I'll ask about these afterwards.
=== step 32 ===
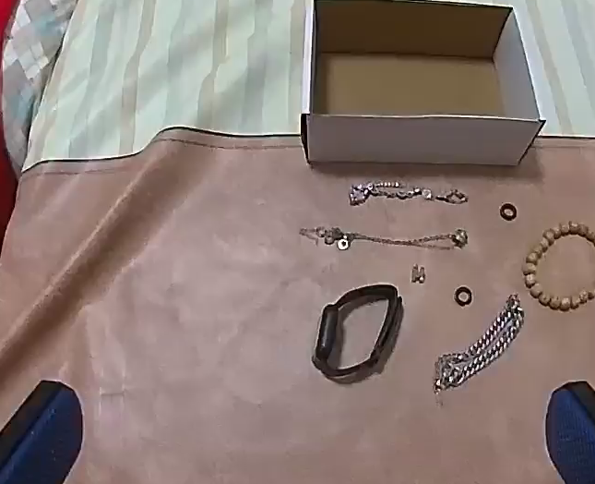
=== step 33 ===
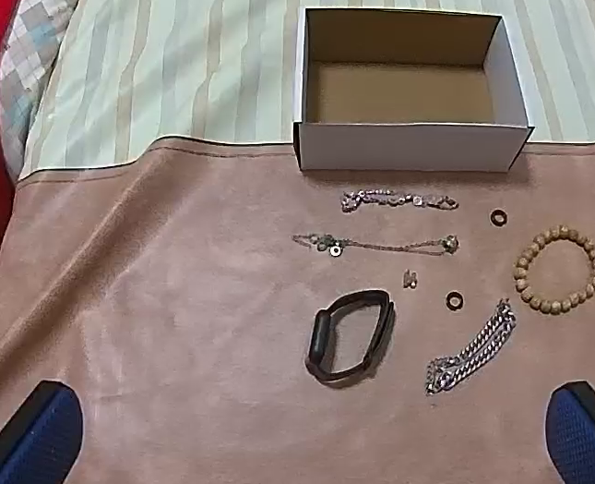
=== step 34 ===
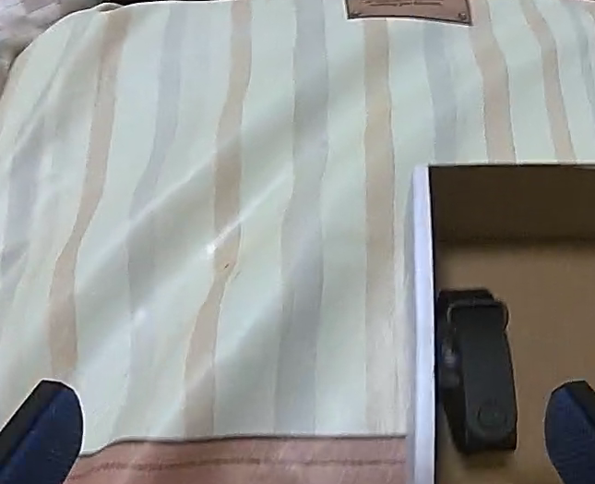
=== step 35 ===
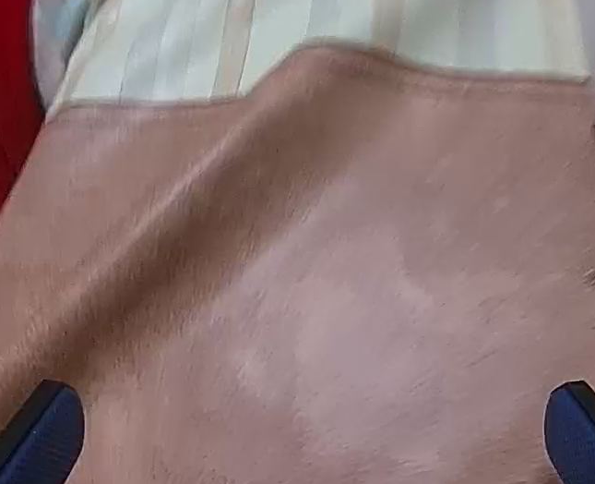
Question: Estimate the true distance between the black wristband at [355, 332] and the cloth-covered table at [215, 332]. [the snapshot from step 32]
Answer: That's roughly 0.10 meters.

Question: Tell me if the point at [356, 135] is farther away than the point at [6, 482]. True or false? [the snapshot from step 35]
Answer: True.

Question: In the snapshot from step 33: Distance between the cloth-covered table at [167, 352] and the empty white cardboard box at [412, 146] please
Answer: Close to 0.24 meters.

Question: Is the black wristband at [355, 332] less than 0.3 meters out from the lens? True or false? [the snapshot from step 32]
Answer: False.

